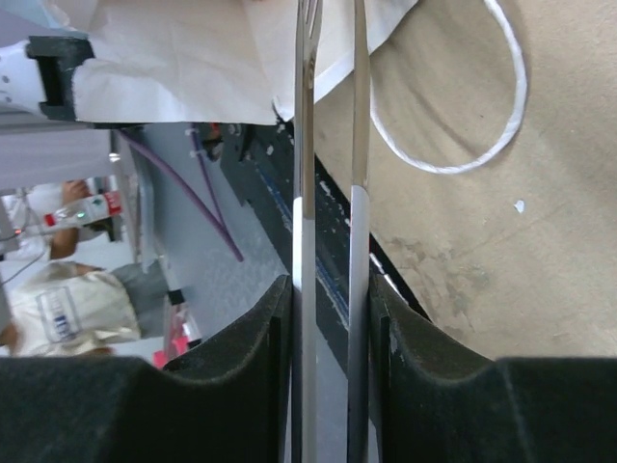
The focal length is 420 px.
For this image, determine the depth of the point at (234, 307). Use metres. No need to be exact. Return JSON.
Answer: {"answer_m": 0.55}
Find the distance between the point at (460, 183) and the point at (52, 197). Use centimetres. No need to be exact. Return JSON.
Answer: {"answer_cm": 116}
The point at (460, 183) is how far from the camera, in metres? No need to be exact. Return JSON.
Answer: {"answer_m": 0.21}
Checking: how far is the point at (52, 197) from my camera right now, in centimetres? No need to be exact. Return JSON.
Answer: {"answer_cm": 111}
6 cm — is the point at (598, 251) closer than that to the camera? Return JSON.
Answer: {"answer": false}
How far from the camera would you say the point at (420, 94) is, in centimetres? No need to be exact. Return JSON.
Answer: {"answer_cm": 22}
